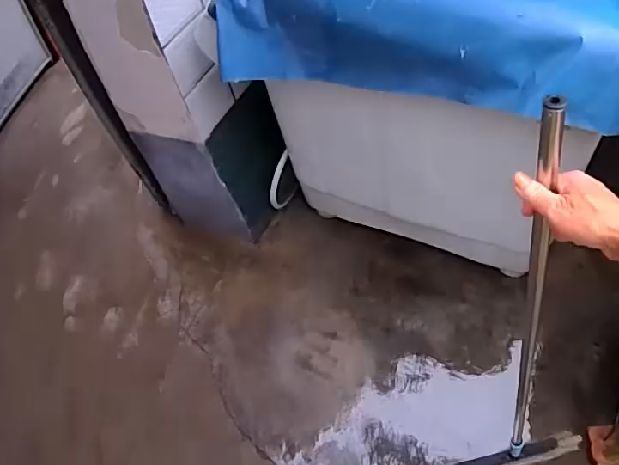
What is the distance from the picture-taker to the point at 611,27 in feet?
2.126

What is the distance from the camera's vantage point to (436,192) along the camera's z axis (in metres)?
1.193

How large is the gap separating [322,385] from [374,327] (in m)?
0.208

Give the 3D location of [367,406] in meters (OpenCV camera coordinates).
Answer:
(0.134, 0.435, 1.280)

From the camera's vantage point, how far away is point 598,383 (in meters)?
1.125

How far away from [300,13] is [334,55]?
0.099m

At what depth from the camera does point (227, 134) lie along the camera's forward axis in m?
1.324

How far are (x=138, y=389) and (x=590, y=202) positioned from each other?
51.52 inches

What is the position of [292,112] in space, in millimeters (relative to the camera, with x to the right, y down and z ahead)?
(-50, -269, 1195)

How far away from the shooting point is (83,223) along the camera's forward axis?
1761 millimetres

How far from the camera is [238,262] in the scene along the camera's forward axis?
1575 mm

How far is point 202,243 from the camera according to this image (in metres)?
1.630

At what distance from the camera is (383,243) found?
1528 millimetres

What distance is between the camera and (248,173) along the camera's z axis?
1448mm

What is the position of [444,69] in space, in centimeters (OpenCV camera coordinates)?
(19.6, -25.8, 78.5)

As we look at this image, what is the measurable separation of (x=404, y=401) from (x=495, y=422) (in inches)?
9.49
